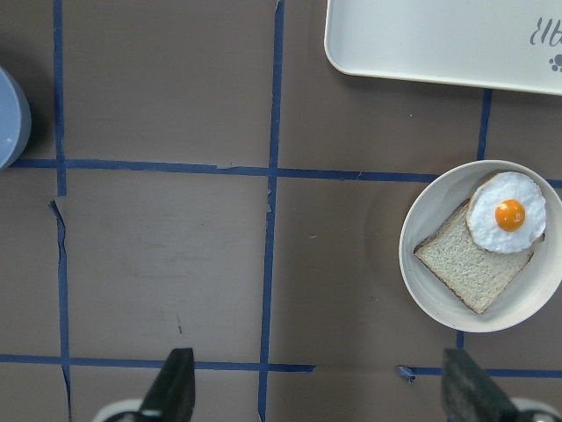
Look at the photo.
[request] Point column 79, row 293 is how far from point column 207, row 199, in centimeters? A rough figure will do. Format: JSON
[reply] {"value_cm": 19}
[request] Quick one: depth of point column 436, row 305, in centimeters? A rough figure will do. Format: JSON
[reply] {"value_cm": 48}
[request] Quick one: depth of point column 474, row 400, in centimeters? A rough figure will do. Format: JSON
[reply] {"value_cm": 12}
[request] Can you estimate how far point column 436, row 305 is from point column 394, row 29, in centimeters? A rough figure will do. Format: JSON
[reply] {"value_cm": 32}
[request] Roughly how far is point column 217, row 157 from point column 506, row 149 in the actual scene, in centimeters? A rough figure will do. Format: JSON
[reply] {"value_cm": 34}
